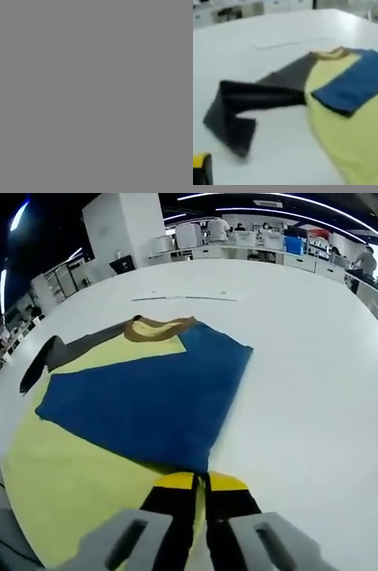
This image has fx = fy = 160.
The point at (249, 81) has a depth from the camera of 38 centimetres.
The point at (209, 76) has a depth from the camera of 41 centimetres.
The point at (324, 159) has a depth from the camera of 21 centimetres.
The point at (324, 130) has a depth from the camera of 25 centimetres.
The point at (278, 147) has a depth from the camera of 23 centimetres.
The point at (231, 69) has a depth from the camera of 43 centimetres.
The distance from the point at (324, 130) to the point at (231, 69) is 31 centimetres.
